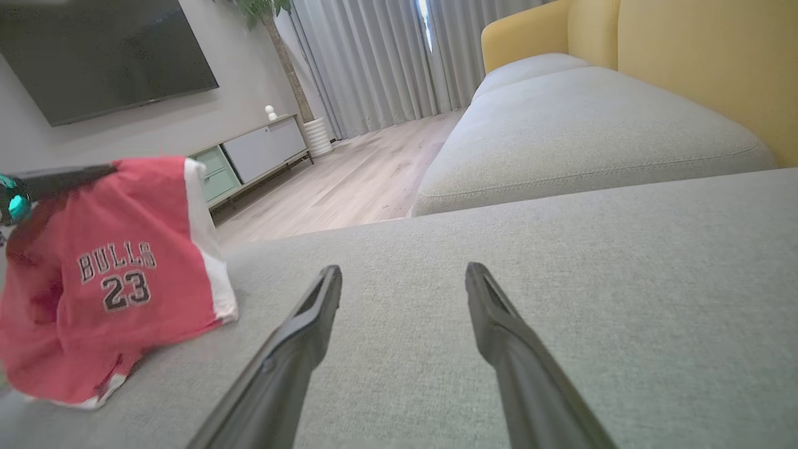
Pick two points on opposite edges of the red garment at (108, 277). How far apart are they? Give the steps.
Physical size ≈ 17.1 cm
Endpoints: (64, 194), (146, 349)
Size in the image = √((146 - 64)² + (349 - 194)²) = 175 px
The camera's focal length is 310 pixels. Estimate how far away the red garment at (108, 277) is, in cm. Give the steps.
Distance from the camera = focal length · physical size / size in the image = 310 · 17.1 / 175 = 30.3 cm
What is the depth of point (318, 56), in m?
3.461
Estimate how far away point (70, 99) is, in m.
1.591
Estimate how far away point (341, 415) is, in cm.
18.2
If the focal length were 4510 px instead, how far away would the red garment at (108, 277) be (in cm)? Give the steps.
Distance from the camera = focal length · physical size / size in the image = 4510 · 17.1 / 175 = 440.7 cm
